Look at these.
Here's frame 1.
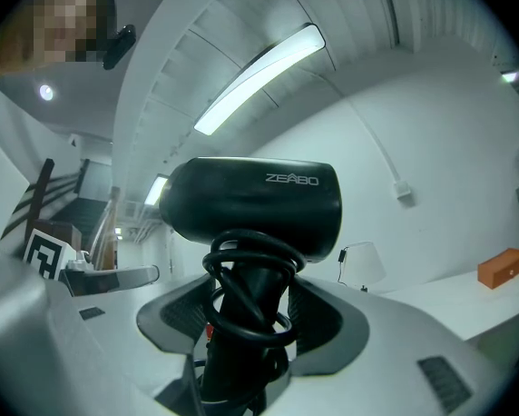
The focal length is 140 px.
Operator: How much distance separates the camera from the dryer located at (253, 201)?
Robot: 8.2 centimetres
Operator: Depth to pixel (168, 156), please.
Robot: 169.1 centimetres
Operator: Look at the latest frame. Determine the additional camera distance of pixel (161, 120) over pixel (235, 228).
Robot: 105.6 centimetres
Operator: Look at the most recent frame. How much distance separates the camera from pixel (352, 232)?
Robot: 78.8 centimetres
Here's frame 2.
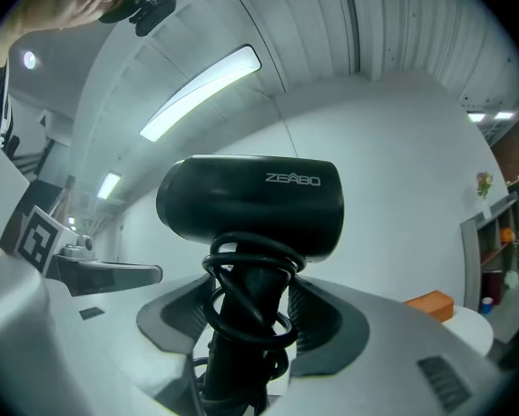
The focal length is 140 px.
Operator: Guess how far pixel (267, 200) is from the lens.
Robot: 8.0 centimetres
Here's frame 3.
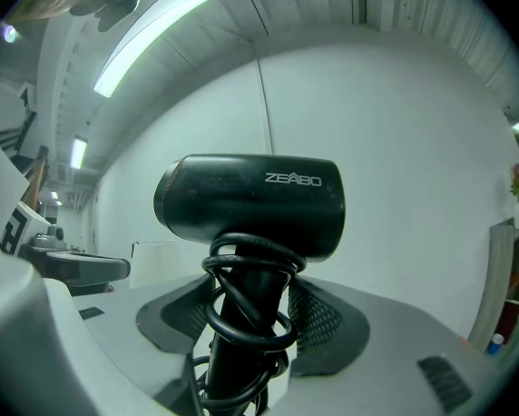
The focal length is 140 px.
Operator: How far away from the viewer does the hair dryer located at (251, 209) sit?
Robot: 7.9 centimetres
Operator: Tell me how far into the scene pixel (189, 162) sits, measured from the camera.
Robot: 9.4 centimetres
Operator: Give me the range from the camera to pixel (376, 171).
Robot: 37.8 centimetres
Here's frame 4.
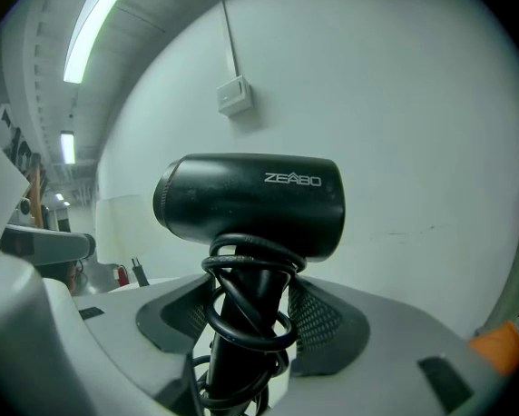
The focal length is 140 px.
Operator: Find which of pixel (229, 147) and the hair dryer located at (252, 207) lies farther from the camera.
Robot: pixel (229, 147)
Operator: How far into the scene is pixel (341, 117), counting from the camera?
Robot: 24.2 centimetres
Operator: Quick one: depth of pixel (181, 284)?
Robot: 7.1 centimetres
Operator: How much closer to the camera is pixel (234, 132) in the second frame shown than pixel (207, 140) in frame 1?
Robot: 31.3 centimetres
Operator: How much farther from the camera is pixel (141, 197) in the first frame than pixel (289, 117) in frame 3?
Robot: 196.1 centimetres
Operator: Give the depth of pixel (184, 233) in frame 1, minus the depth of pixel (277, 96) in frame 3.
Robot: -44.0 centimetres
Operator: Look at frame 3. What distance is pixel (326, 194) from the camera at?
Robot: 7.5 centimetres
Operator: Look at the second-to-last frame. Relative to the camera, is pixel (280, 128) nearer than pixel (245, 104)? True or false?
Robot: true
